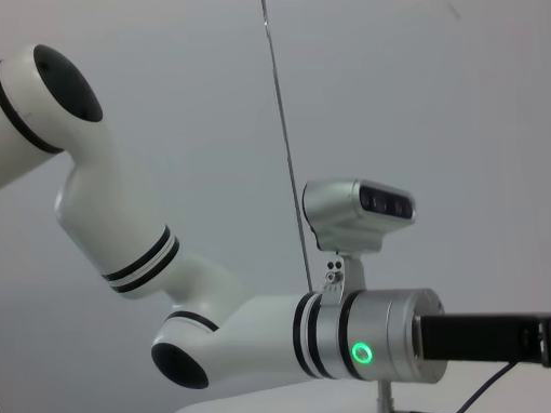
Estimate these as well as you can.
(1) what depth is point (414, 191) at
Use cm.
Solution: 82.3 cm
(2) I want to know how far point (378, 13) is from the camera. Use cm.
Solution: 81.3 cm
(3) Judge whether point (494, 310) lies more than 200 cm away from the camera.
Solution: no
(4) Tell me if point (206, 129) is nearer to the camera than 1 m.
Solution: yes
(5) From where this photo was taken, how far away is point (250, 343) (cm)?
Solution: 47.8 cm
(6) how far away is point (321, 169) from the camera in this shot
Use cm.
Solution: 81.0 cm
